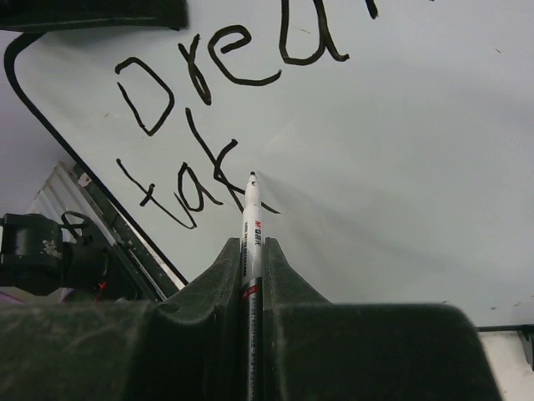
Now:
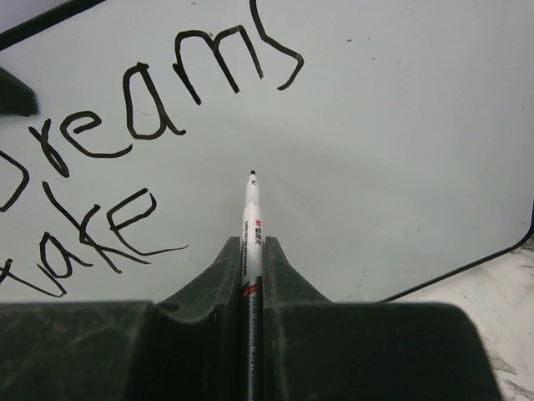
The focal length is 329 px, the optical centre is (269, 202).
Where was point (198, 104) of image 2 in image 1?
[374, 16]
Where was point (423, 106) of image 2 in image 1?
out of view
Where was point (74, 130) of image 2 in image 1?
[222, 49]
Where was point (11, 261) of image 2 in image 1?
[153, 186]
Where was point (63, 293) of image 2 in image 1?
[194, 226]
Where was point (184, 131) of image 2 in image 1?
[347, 56]
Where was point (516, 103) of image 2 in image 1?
out of view
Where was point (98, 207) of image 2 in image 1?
[235, 142]
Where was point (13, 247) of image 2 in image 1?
[156, 173]
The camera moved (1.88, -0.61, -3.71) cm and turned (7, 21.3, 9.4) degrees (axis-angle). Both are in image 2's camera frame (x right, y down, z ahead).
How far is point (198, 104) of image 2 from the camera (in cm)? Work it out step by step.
In image 1: (374, 16)
Lens distortion: small
With the camera's turn undone = (374, 16) rotated by (-7, -21.3, -9.4) degrees = (221, 67)
Disparity in y = 67 - 104 = -37 px
Pixels from centre = 67 - 202 = -135 px
Depth = (focal length * move down - pixels from centre * move ahead) / disparity = (329 * (-0.61) - (-135) * (-3.71)) / (-37) = (-200.69 - 500.85) / (-37) = -701.54 / (-37) = 19.0 cm
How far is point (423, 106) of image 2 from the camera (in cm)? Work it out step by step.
In image 1: out of view, so can't triangulate
Depth ~ 21.3 cm
